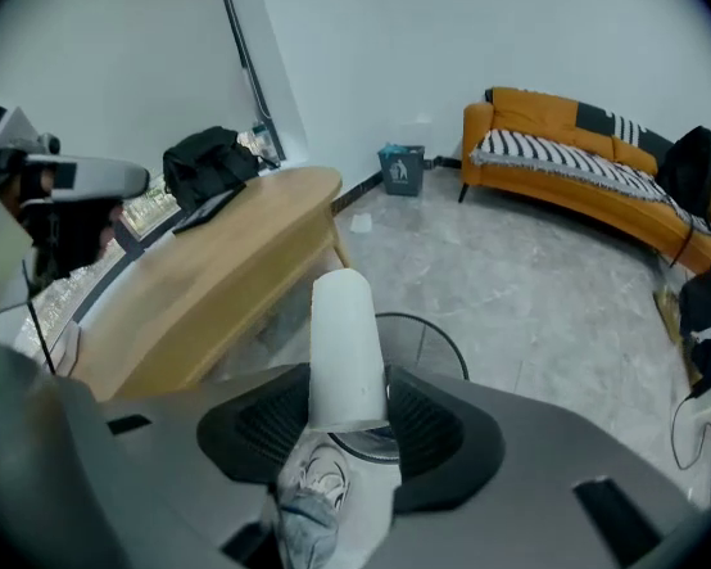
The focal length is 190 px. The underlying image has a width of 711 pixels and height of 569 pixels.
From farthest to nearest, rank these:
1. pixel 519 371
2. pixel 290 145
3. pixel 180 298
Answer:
pixel 290 145
pixel 519 371
pixel 180 298

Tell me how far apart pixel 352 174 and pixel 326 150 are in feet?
0.841

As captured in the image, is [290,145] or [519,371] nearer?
[519,371]

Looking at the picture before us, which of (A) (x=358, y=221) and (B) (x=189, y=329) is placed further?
(A) (x=358, y=221)

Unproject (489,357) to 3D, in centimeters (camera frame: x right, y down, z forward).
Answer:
(38.3, 21.1, 47.8)

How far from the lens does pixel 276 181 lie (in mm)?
434

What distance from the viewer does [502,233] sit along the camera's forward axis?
0.779 metres

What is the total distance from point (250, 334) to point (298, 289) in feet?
0.895

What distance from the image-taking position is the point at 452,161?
1.314m

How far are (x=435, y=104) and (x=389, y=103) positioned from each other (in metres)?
0.342

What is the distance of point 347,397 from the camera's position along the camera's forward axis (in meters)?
0.083

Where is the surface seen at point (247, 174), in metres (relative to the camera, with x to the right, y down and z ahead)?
(-0.427, -0.434, 0.641)

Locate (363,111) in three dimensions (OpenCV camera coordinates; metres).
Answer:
(0.057, -1.069, 0.955)

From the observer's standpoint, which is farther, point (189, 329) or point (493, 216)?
point (493, 216)

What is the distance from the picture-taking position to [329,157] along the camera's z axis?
0.931m

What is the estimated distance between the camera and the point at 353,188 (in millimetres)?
1182

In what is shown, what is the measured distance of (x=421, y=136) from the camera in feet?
4.230

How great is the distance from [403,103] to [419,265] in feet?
4.524

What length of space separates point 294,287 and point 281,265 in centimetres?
54.5

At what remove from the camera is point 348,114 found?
0.889 m

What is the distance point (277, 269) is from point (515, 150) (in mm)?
1025

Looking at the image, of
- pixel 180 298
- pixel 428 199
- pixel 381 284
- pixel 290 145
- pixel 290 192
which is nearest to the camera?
pixel 180 298

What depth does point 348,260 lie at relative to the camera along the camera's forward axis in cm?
49.3
